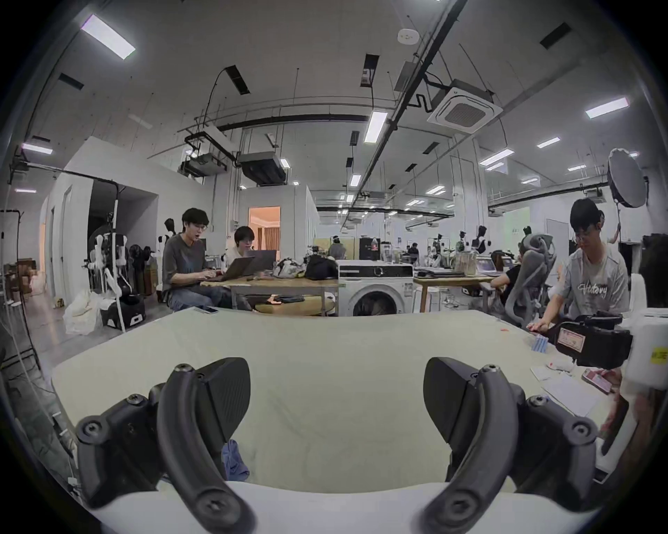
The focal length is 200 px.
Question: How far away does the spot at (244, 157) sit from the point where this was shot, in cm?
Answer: 440.6

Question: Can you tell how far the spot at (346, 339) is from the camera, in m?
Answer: 0.828

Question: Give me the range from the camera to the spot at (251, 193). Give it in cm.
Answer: 593.3

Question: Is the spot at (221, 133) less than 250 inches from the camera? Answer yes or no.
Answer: Yes

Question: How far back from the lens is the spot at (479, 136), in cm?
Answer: 469.9

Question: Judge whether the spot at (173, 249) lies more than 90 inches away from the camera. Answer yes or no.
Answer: No

